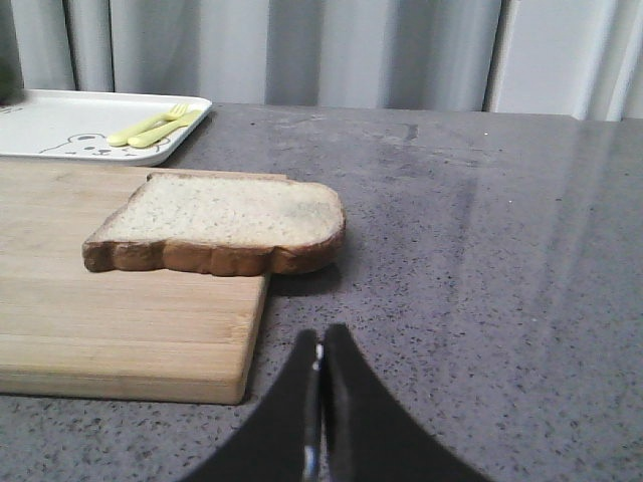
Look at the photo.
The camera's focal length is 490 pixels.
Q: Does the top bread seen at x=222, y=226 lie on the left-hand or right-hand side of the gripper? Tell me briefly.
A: That's left.
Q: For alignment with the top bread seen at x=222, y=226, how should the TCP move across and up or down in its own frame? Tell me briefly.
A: You'd move 60mm left and 28mm down.
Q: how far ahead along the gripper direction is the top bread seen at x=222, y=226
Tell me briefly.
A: Something like 172mm.
